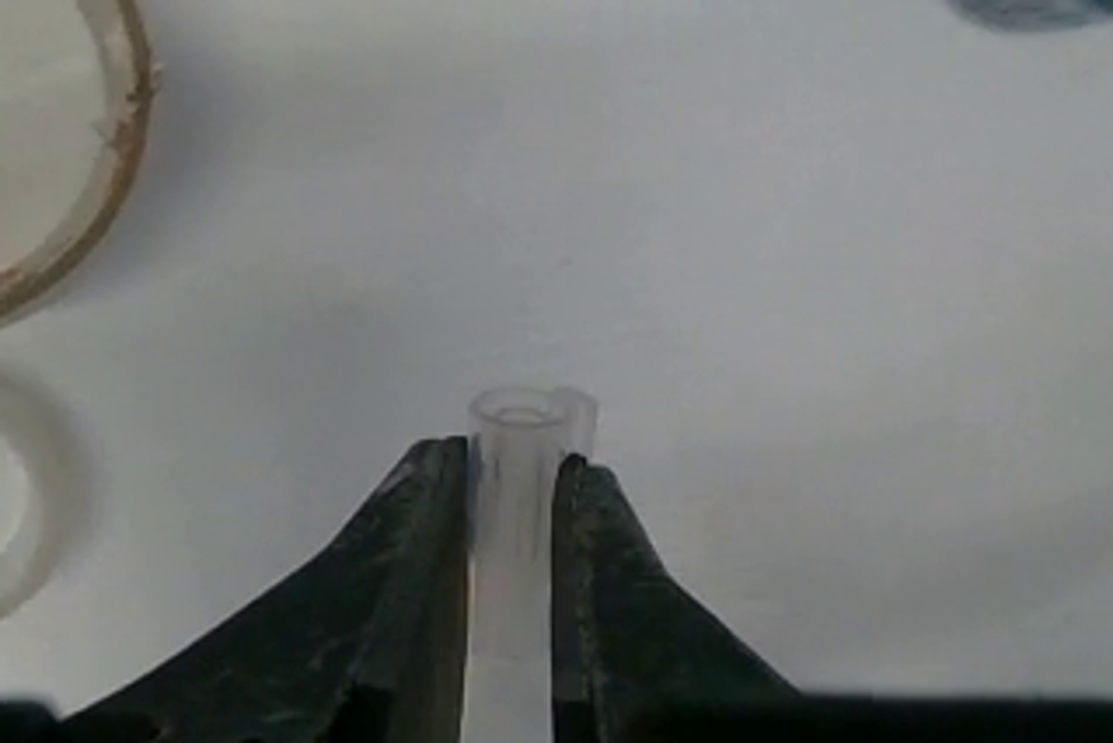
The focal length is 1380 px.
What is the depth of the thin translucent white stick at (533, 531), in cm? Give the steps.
True size ≈ 3.0 cm
Opposite edges: (533, 392), (533, 657)
Apparent size = 657 − 392 = 265 px
Distance = focal length × true size ÷ apparent size = 1380 × 3.0 ÷ 265 = 15.6 cm
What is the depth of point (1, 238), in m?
0.26
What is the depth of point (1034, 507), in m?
0.38
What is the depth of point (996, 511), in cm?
37.1
